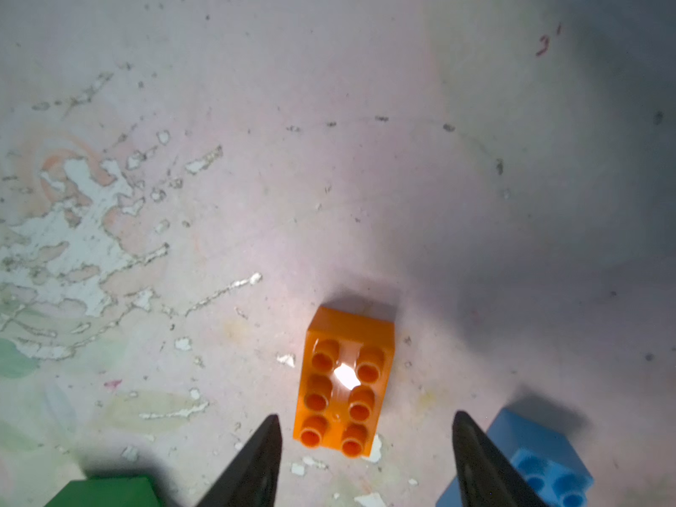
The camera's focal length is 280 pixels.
Work out how far the orange brick at (x=344, y=374) is from the camera's viewpoint. Round it.
10 cm
From the camera's point of view, is the spot at pixel (x=595, y=463) or the spot at pixel (x=519, y=49) farther away?
The spot at pixel (x=595, y=463)
Between the orange brick at (x=344, y=374) and the spot at pixel (x=213, y=227), what's the distance? Round it.
7 cm
Would you say the spot at pixel (x=649, y=400) sits under 4.4 cm away from the camera?
No
Taking 4 cm as the threshold, is the light blue brick at (x=533, y=457) beyond it from the camera?
Yes
